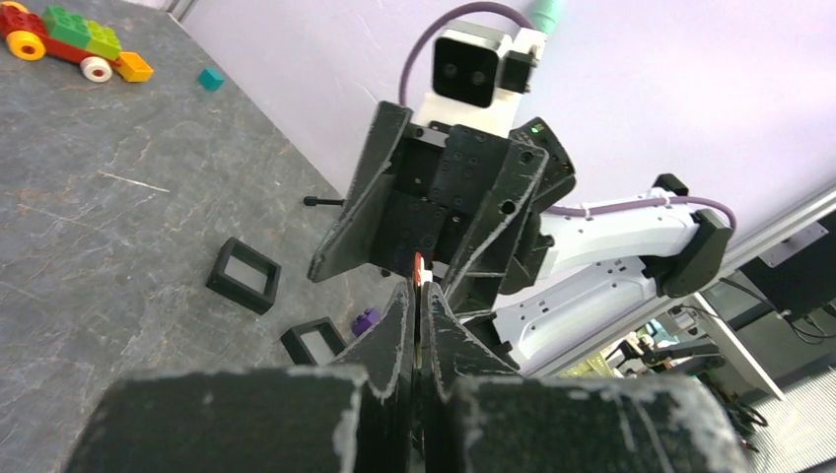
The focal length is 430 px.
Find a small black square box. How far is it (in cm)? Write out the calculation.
Position in the image: (222, 283)
Edges: (216, 260), (276, 290)
Size in the image = √((276 − 216)² + (290 − 260)²) = 67 px
True size ≈ 7.2 cm
Distance = focal length × true size / size in the image = 430 × 7.2 / 67 = 46.2 cm
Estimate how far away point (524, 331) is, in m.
0.523
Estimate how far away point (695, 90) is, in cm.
69.5
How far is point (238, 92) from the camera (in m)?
0.764
